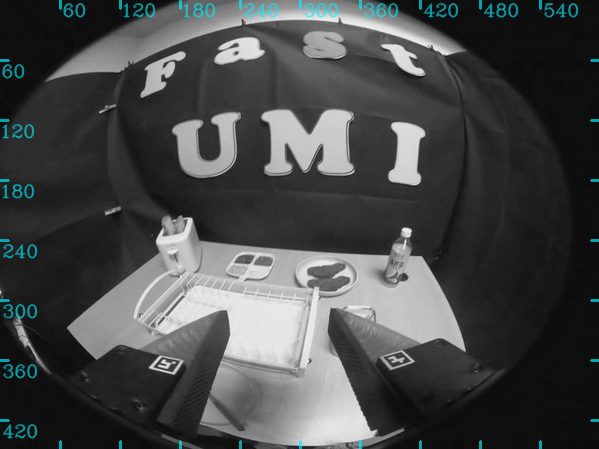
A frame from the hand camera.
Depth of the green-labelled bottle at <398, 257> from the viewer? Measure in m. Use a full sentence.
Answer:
From the look of it, the green-labelled bottle at <398, 257> is 0.542 meters from the camera.
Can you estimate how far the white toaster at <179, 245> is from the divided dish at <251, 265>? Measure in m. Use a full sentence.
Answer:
The actual distance between the divided dish at <251, 265> and the white toaster at <179, 245> is close to 0.267 meters.
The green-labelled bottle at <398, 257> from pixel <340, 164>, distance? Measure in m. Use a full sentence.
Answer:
Going straight from the green-labelled bottle at <398, 257> to pixel <340, 164> covers 0.452 meters.
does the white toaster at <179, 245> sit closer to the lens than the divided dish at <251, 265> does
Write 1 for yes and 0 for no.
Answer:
1
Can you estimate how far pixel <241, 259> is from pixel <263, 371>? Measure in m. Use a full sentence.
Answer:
The vector from pixel <263, 371> to pixel <241, 259> has a length of 0.503 meters.
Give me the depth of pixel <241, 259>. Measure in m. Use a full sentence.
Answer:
The estimated depth of pixel <241, 259> from the camera is 0.744 meters.
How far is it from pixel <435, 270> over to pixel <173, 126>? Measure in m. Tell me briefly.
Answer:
distance from pixel <435, 270> to pixel <173, 126> is roughly 1.562 meters
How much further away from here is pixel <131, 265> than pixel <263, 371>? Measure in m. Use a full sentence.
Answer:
Along the optical axis, pixel <131, 265> lies beyond pixel <263, 371> by 0.559 meters.
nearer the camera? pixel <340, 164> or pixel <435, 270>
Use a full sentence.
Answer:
Of pixel <435, 270> and pixel <340, 164>, the one nearer the lens is pixel <340, 164>.
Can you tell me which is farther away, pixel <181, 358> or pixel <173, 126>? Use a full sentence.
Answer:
Of the two, pixel <181, 358> and pixel <173, 126>, the farther is pixel <173, 126>.
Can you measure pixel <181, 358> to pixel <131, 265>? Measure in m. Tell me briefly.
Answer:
From pixel <181, 358> to pixel <131, 265> it is 1.223 meters.
